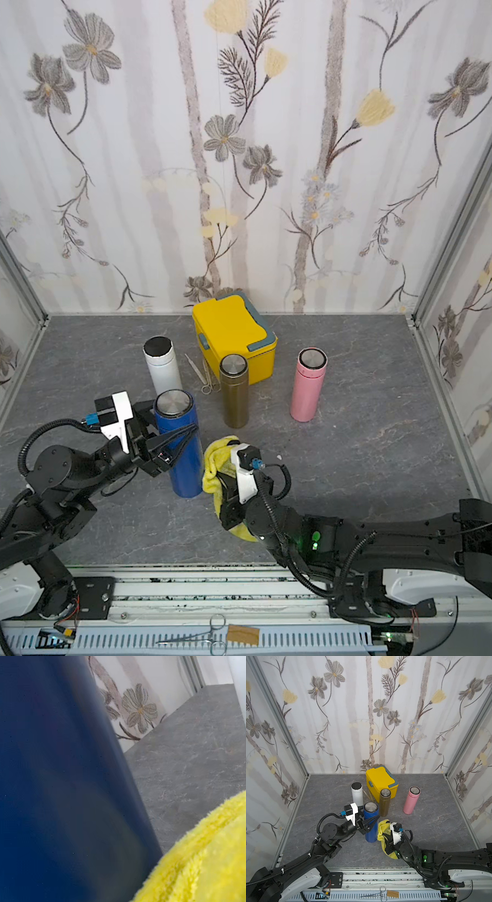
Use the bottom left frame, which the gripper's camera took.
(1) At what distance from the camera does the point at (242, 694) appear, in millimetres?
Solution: 294
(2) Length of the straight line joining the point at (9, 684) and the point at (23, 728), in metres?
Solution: 0.009
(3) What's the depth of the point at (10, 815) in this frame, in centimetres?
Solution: 8.1
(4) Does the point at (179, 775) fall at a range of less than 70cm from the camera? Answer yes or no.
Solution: yes
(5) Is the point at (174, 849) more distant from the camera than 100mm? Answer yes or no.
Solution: no
